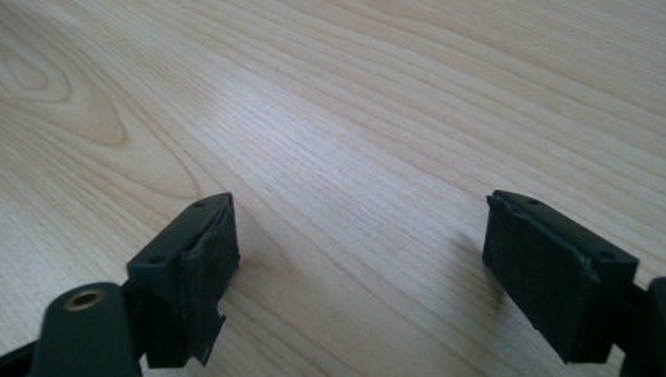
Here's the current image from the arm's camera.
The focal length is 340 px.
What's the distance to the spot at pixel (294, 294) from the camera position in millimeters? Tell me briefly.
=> Maybe 97 millimetres.
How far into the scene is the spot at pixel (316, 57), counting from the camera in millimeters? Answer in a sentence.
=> The depth is 148 millimetres.
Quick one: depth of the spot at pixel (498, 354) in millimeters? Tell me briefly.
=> 89 millimetres, roughly.
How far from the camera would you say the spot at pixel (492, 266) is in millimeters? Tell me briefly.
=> Approximately 96 millimetres.
